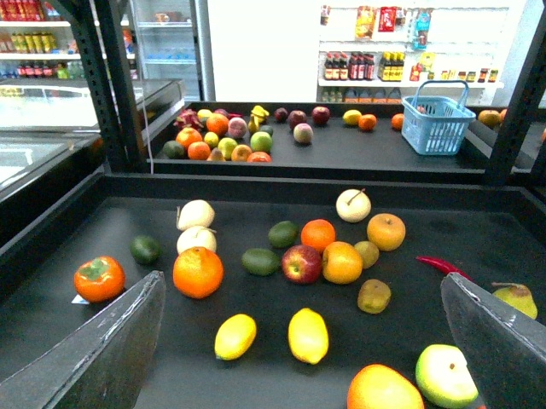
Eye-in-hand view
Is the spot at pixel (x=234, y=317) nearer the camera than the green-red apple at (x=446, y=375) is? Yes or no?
No
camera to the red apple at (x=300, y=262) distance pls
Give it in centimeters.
66.9 cm
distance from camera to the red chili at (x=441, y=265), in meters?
0.726 m
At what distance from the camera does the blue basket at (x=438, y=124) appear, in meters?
1.235 m
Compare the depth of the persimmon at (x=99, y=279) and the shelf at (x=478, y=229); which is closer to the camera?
The persimmon
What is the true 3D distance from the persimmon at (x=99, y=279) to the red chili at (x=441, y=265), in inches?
27.2 in
